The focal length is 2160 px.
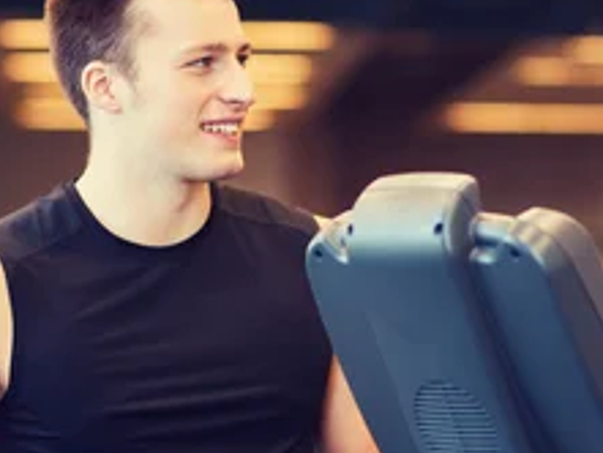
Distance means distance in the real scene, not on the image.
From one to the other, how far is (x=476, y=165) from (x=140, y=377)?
37.8 feet

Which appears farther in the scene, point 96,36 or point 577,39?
point 577,39

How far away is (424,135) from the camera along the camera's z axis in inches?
552

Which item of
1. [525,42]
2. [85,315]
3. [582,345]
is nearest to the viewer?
[582,345]

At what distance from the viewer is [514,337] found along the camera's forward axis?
1708 millimetres

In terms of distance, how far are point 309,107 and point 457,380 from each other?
10796mm

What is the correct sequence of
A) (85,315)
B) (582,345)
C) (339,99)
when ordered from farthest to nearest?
(339,99)
(85,315)
(582,345)

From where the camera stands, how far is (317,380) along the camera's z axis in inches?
94.0

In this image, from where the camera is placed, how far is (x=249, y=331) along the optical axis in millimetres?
2357

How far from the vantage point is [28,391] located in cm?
231

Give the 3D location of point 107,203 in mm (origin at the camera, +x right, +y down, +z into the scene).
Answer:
(-212, -26, 2405)

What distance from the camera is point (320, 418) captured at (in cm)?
244

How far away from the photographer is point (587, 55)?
10.0 m

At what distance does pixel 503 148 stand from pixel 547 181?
1.22ft

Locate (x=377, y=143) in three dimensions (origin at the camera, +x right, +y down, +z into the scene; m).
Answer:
(0.49, -0.53, 13.89)

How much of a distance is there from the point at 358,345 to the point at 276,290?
0.56 metres

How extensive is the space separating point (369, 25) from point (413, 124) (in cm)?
684

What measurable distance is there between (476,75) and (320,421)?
30.1ft

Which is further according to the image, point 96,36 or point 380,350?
point 96,36

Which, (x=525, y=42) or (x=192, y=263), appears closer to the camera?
(x=192, y=263)

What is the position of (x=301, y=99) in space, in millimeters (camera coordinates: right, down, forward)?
(1, -696, 11899)

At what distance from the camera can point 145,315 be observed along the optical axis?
7.70ft

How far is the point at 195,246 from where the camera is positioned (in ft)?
7.87
